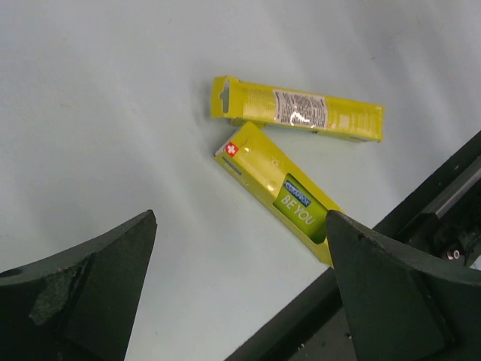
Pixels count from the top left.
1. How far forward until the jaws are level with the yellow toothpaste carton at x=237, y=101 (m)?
0.125 meters.
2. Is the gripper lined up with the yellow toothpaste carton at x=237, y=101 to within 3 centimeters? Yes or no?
Yes.
